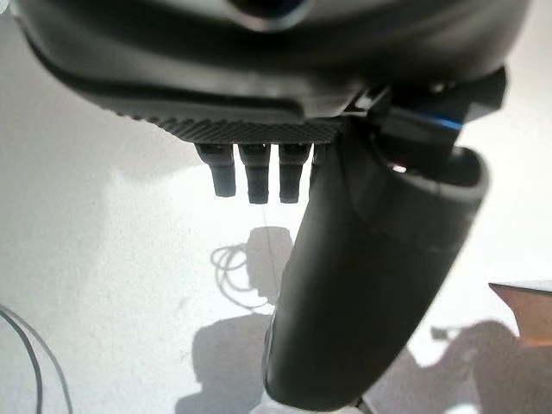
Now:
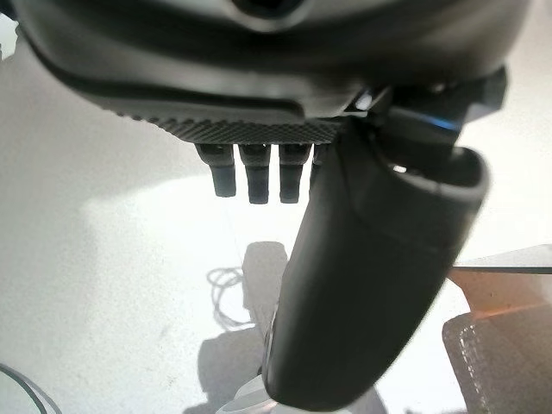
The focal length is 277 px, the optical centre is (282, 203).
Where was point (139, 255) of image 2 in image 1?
[165, 221]
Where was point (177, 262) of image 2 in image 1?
[203, 234]
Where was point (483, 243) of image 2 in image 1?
[545, 264]
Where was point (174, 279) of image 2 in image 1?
[199, 251]
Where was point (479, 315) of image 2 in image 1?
[530, 343]
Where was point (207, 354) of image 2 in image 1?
[223, 335]
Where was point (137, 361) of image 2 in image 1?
[151, 329]
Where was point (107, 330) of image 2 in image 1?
[125, 293]
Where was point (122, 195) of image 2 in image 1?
[155, 156]
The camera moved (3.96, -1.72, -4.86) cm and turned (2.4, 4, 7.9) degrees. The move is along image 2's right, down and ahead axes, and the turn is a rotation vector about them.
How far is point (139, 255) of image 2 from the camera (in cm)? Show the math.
Same point in image 1: (165, 221)
Lens distortion: small
Corrected for the turn = (165, 221) rotated by (-2.4, -4, -7.9) degrees = (145, 251)
Shift in x = 145 − 139 = 6 px, too small to triangulate
Estimated depth ≈ 61.4 cm
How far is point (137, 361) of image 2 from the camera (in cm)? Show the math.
Same point in image 1: (151, 329)
Lens distortion: small
Corrected for the turn = (151, 329) rotated by (-2.4, -4, -7.9) degrees = (144, 367)
Shift in x = 144 − 137 = 7 px, too small to triangulate
Estimated depth ≈ 54.9 cm
